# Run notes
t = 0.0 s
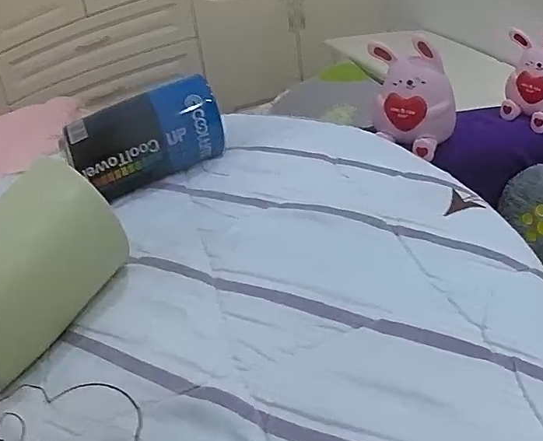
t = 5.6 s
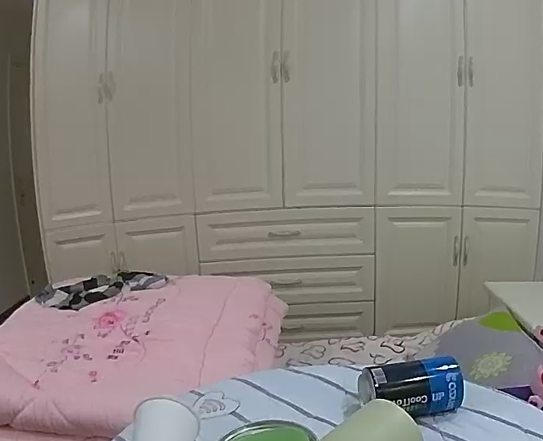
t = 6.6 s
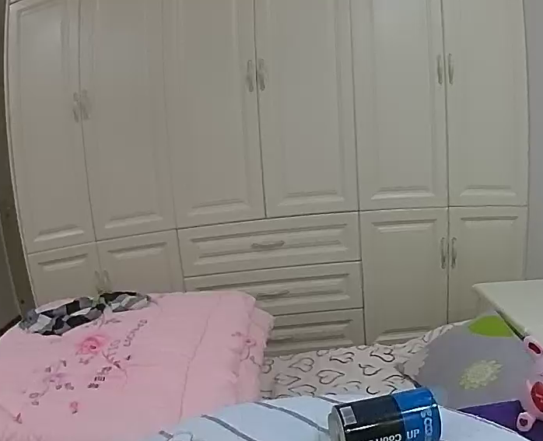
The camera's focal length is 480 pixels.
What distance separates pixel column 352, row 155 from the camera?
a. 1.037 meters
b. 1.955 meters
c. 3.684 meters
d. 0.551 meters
b.
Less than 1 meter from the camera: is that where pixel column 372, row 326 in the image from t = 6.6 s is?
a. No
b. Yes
a.
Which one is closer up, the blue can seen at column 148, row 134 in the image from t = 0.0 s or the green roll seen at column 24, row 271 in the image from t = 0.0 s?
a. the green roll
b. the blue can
a.
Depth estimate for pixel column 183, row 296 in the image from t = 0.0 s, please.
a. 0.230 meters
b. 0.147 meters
a.
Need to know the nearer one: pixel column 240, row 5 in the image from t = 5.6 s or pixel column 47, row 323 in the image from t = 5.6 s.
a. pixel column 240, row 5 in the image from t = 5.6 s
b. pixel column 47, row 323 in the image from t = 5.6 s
b.
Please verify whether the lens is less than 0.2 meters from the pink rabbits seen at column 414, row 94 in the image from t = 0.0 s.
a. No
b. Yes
a.
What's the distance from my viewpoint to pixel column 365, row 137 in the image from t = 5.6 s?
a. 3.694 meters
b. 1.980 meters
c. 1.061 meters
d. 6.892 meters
b.
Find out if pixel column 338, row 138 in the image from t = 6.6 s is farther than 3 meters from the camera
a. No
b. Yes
a.
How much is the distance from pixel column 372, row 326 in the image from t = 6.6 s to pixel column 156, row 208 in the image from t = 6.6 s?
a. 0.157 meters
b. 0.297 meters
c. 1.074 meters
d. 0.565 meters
c.
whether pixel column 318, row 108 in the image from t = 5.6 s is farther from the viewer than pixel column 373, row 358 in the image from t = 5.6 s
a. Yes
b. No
a.
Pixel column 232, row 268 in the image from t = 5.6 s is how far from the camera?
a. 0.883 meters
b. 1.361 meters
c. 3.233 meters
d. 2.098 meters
d.
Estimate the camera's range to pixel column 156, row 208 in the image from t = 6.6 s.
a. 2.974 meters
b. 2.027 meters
b.
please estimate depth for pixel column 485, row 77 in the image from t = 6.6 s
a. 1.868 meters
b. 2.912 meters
a.
